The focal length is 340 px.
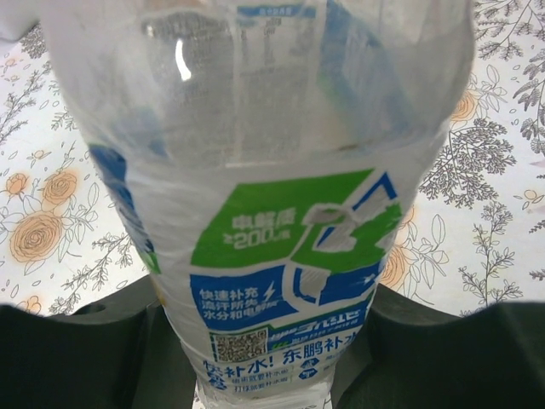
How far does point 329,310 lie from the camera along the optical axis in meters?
0.068

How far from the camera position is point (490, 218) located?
21.5 centimetres

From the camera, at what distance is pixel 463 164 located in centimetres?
23.4

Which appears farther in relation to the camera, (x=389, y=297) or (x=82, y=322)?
(x=389, y=297)

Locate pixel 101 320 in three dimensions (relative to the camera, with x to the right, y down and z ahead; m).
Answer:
(-0.030, 0.021, 0.060)

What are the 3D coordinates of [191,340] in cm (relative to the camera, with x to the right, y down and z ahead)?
(-1.6, 2.8, 7.1)

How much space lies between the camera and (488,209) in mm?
218

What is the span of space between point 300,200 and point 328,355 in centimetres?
5.2

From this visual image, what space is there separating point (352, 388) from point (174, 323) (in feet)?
0.157

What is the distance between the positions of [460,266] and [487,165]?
8.0 cm

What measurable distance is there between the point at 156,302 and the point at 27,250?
214 millimetres

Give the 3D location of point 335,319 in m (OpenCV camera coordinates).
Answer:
(0.015, 0.024, 0.070)

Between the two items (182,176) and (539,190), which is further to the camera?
(539,190)

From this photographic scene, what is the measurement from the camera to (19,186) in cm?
26.3

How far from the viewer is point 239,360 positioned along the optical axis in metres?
0.073

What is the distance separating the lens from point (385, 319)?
6.6cm

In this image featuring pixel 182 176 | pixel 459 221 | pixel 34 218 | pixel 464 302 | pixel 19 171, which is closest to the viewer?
pixel 182 176

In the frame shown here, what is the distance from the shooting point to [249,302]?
59 mm

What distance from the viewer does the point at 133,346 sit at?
6.7 cm

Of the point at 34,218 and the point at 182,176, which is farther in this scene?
the point at 34,218

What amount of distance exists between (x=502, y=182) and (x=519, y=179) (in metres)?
0.011

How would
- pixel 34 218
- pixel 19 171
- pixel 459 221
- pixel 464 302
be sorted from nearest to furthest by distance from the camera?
pixel 464 302 < pixel 459 221 < pixel 34 218 < pixel 19 171
